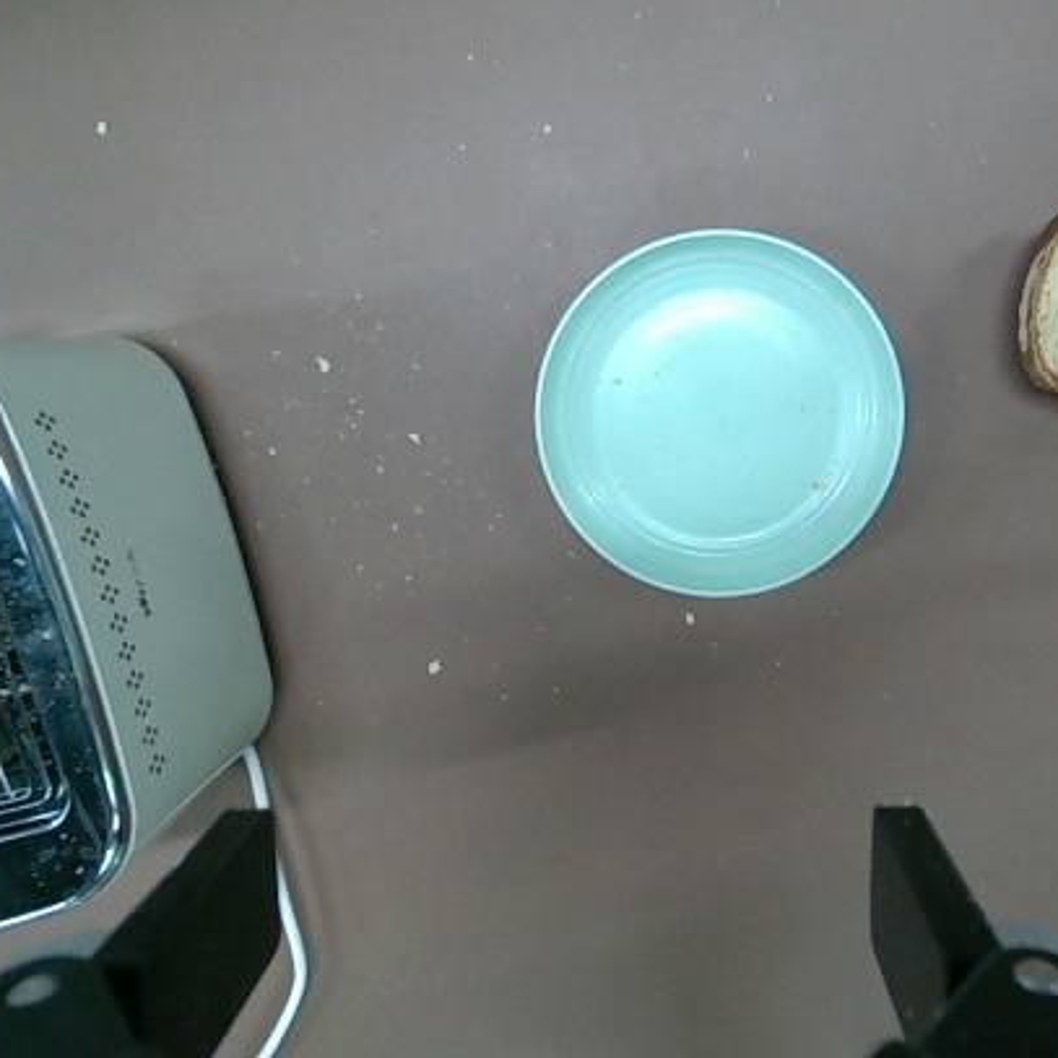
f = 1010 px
Where would you grab the toaster, its right or left side, to pull it out toward the nearest side edge of the image?
(a) left
(b) right
Answer:
(a) left
If the wrist turned the camera toward the toaster, would it be turning left or right?
(a) left
(b) right
Answer:
(a) left
